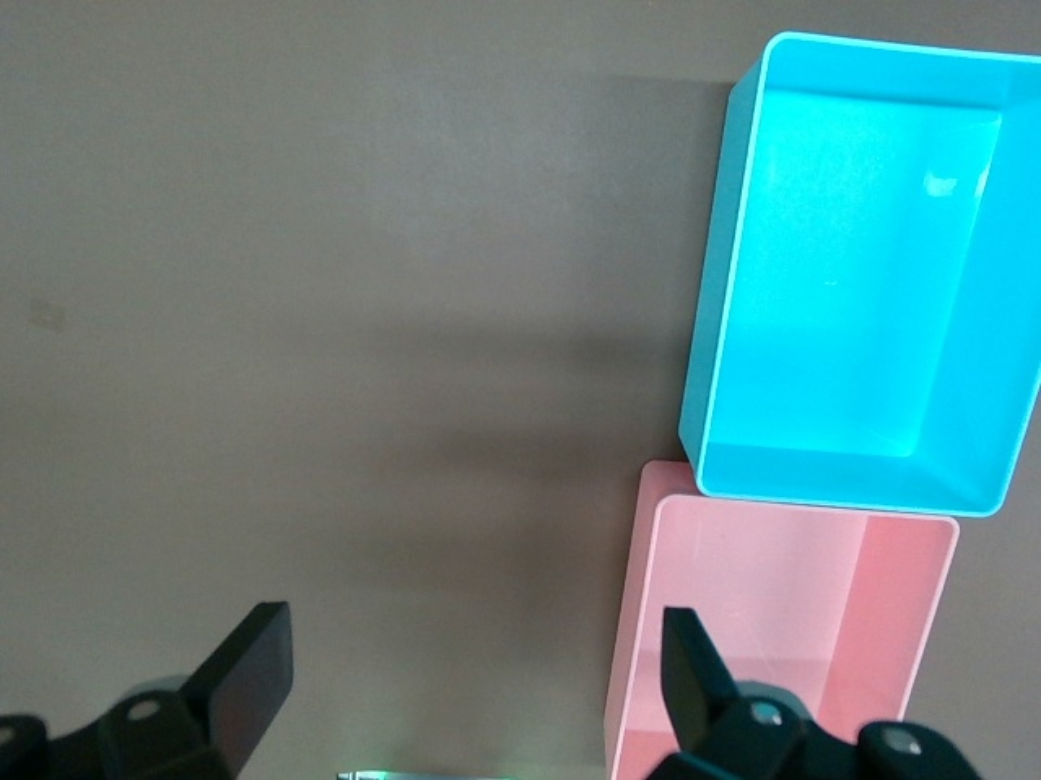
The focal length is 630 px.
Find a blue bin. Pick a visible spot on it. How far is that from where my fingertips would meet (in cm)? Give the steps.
Where the fingertips would meet: at (483, 621), depth ≈ 16.4 cm
Blue bin: at (724, 293), depth ≈ 44.8 cm
Forward = object depth − fingertip depth = 44.8 − 16.4 = 28.4 cm
Right of the fingertips ≈ 15.3 cm
Down from the fingertips ≈ -13.1 cm
Straight-line distance = √(forward² + right² + down²) = √(28.4² + 15.3² + (-13.1)²) = 34.8 cm
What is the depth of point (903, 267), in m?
0.532
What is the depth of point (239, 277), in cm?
53.3
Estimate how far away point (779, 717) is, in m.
0.103
